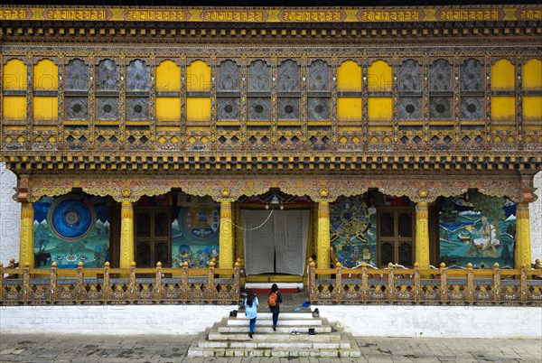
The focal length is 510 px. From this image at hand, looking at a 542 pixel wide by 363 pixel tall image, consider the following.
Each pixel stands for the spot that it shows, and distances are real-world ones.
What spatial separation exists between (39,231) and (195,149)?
6502 mm

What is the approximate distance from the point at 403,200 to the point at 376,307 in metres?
4.52

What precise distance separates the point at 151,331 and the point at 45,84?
809 cm

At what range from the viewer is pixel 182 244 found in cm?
1767

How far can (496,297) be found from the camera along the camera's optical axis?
14633mm

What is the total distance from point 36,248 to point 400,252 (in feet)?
40.8

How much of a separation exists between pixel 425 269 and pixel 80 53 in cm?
1214

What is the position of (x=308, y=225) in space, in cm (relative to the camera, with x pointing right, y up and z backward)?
(130, -152, -1770)

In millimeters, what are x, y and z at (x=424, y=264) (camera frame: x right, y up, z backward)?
(4631, -2500, -15430)

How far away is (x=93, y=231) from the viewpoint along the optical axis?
57.6ft

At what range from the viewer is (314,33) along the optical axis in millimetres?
15359

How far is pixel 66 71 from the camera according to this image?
51.0 ft

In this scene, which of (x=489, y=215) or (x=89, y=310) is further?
(x=489, y=215)

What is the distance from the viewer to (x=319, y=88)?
51.3ft

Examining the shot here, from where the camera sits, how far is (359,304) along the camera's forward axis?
579 inches

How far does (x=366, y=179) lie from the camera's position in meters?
15.6

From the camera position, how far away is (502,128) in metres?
15.4

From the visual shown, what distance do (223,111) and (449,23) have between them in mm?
7204

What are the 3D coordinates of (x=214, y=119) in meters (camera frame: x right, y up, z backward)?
(-1.71, 1.88, -15.49)

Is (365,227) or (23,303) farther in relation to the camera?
(365,227)
